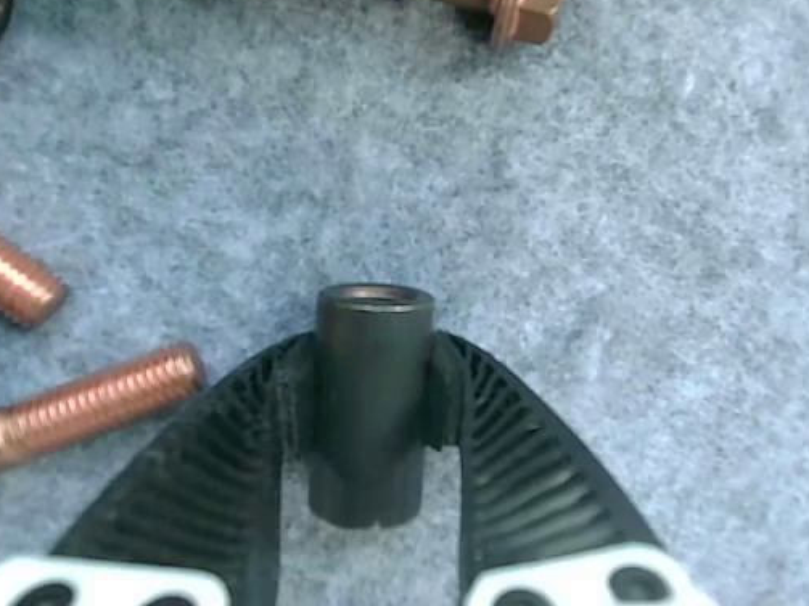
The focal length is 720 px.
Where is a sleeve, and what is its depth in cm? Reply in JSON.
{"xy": [373, 319], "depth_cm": 11.1}
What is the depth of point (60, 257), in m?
0.138
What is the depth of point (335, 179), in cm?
14.1
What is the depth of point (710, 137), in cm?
14.5
